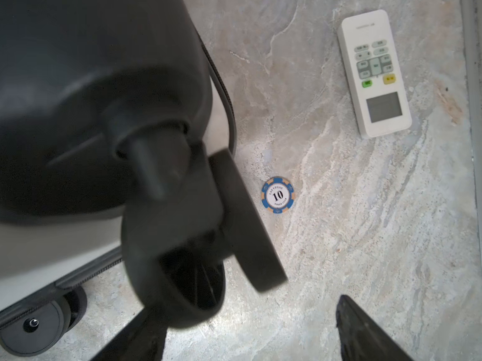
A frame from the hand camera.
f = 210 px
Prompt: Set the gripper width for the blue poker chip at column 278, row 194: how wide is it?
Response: Best guess: 4.0 cm.

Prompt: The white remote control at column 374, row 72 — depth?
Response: The white remote control at column 374, row 72 sits about 24.3 cm away.

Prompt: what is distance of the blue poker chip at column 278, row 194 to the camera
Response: Estimated at 25.6 cm.

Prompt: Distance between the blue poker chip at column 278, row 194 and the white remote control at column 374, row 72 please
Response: approx 17.1 cm

